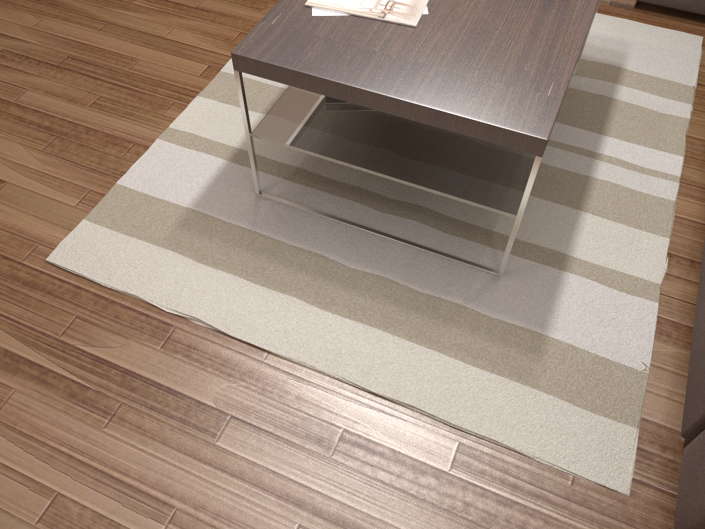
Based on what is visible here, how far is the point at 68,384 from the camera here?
5.49ft

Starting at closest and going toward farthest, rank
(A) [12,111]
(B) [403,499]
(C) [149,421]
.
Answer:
(B) [403,499] < (C) [149,421] < (A) [12,111]

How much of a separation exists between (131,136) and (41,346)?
2.90 ft

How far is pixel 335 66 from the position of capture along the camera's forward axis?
161 centimetres

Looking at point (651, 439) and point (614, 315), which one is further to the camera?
point (614, 315)

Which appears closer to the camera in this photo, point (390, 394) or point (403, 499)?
point (403, 499)

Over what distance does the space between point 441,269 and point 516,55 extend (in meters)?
0.65

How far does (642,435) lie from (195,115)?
1838mm

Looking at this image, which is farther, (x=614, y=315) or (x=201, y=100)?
(x=201, y=100)

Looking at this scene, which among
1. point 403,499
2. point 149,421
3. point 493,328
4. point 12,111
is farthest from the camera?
point 12,111

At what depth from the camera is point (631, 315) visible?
1.81 metres

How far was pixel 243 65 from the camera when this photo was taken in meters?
1.66

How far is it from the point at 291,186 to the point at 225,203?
0.75 ft

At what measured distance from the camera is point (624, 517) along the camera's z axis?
147 centimetres

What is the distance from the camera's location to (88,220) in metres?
2.01

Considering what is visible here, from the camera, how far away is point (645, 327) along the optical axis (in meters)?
1.78

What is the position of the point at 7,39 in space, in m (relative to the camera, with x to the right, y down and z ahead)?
(-1.48, -0.96, 2.64)

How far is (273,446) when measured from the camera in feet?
5.15

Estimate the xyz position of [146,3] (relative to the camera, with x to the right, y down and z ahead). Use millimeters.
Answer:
(-940, -1190, 2807)

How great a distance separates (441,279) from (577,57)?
72cm

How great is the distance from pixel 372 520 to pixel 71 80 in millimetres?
2050

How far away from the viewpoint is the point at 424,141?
1860 millimetres

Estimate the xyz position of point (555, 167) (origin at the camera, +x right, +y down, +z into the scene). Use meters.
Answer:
(0.72, -0.34, 2.17)
